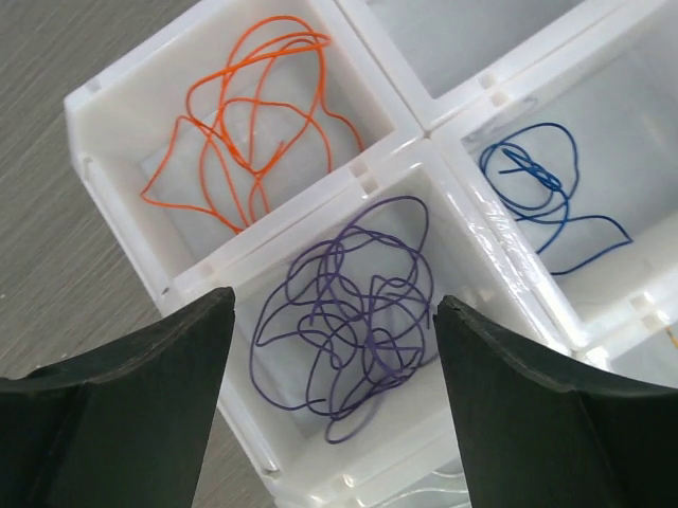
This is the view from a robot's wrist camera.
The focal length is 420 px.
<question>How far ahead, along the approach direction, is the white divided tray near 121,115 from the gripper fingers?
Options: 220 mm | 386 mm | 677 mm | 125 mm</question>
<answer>125 mm</answer>
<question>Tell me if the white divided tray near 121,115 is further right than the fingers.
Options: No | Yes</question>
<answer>No</answer>
